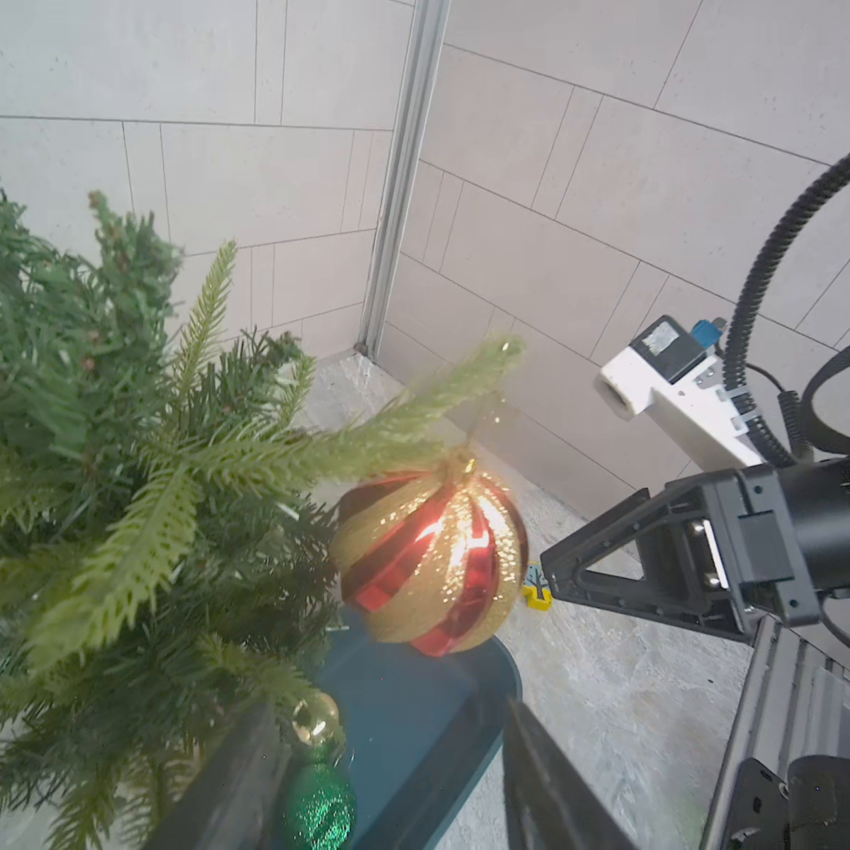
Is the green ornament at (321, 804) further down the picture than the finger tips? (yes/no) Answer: yes
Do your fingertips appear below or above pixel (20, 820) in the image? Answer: above
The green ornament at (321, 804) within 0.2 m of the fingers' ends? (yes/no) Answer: no
